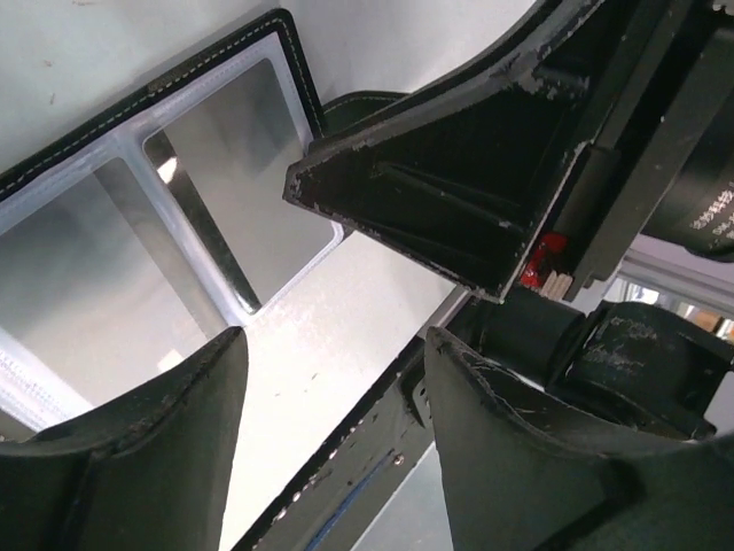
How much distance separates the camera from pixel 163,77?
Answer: 14.6 centimeters
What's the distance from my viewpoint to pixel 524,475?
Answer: 6.9 centimeters
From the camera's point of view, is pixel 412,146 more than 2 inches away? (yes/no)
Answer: yes
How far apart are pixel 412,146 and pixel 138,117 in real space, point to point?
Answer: 8.2 centimeters
